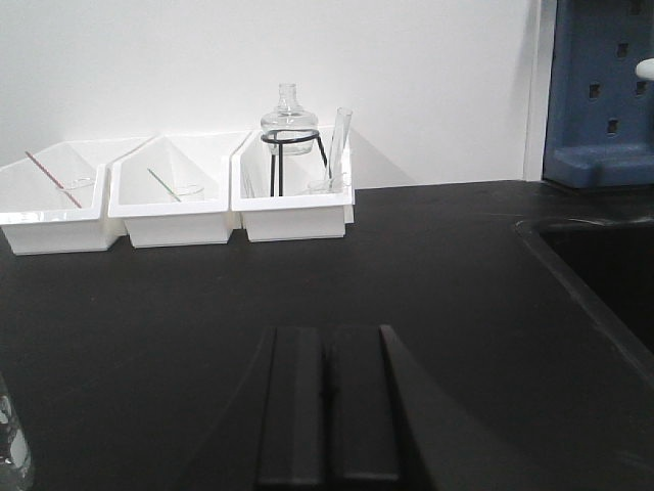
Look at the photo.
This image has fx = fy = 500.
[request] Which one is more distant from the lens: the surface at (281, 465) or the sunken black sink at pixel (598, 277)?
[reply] The sunken black sink at pixel (598, 277).
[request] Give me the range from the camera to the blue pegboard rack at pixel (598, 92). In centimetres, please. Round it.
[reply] 75 centimetres.
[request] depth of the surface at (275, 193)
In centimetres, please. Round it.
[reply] 75 centimetres.
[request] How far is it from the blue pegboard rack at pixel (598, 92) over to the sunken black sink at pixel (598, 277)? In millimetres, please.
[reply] 338 millimetres.
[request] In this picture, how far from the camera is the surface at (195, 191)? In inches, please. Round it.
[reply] 33 inches.
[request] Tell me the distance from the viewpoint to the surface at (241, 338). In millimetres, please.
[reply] 455 millimetres.
